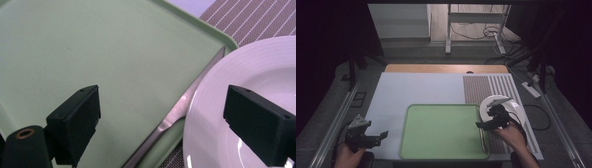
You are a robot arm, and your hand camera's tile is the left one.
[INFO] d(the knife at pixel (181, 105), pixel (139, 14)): 145 mm
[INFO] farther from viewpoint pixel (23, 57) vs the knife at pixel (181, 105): pixel (23, 57)
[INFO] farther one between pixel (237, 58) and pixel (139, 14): pixel (139, 14)
